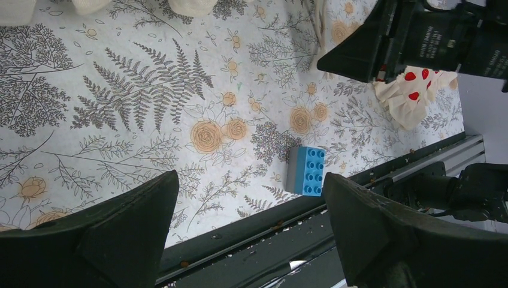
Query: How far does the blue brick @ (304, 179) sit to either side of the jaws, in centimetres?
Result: right by 6.6 cm
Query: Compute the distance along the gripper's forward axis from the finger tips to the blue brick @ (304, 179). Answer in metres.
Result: ~0.103 m
